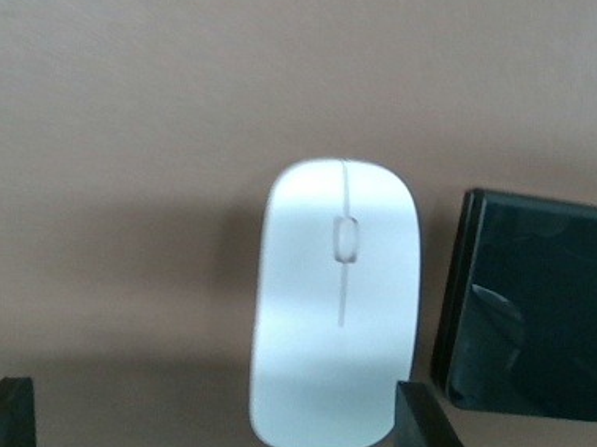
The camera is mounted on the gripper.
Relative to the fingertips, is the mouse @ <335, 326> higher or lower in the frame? higher
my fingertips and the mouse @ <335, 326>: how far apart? 2.7 inches
